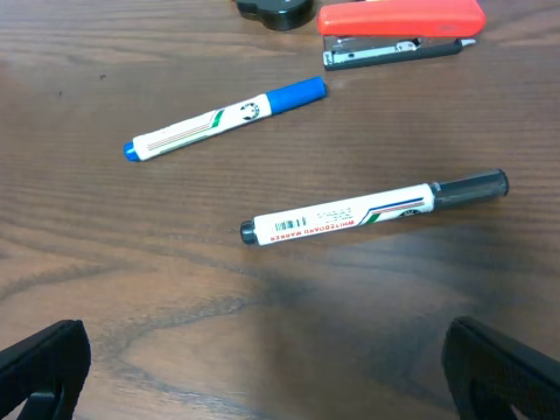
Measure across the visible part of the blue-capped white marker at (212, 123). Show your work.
True span ~ 13.8 cm
Edge pixels: (125, 153), (324, 86)
Span in pixels = sqrt((324 - 125)**2 + (153 - 86)**2) = 210 px
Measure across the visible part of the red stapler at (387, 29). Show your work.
True span ~ 9.9 cm
Edge pixels: (324, 38), (485, 17)
Span in pixels = sqrt((485 - 324)**2 + (38 - 17)**2) = 162 px
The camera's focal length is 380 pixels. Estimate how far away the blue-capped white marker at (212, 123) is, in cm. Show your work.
Depth = focal length * true span / span in pixels = 380 * 13.8 / 210 = 25.0 cm
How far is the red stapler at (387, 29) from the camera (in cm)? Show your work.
Depth = focal length * true span / span in pixels = 380 * 9.9 / 162 = 23.2 cm
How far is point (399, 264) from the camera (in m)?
0.192
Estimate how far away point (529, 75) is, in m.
0.237
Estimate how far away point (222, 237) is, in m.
0.218
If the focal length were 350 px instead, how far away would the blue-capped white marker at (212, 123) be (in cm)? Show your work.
Depth = focal length * true span / span in pixels = 350 * 13.8 / 210 = 23.0 cm
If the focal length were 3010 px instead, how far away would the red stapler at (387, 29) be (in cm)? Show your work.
Depth = focal length * true span / span in pixels = 3010 * 9.9 / 162 = 183.9 cm
